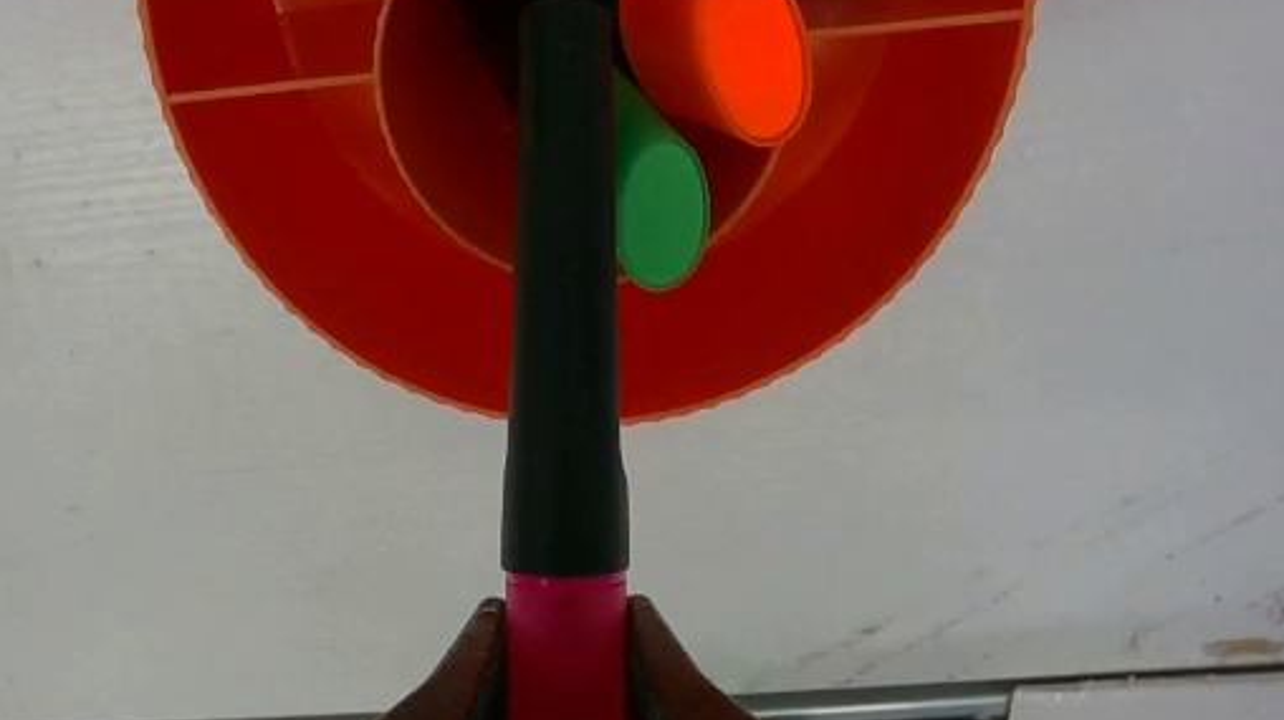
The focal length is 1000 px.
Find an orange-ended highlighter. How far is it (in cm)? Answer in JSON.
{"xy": [716, 49], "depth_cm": 13.1}
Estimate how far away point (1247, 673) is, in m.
0.386
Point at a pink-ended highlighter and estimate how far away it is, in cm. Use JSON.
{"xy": [564, 402], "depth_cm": 12.2}
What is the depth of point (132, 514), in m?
0.343
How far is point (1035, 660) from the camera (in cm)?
38.3
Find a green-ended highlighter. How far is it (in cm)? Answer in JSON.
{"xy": [660, 210], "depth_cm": 14.6}
